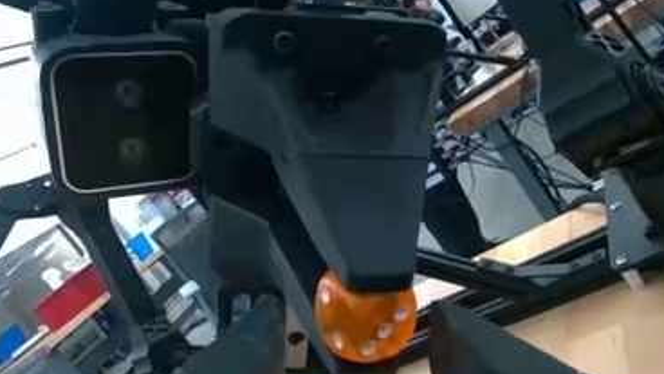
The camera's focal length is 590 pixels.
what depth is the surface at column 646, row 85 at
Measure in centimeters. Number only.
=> 42.9
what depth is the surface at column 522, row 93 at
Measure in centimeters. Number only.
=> 168.3
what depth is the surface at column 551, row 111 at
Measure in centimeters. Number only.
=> 45.4
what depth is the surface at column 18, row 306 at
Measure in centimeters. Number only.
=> 367.4
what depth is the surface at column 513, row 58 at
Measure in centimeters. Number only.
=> 177.3
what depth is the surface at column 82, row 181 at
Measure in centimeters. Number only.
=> 17.1
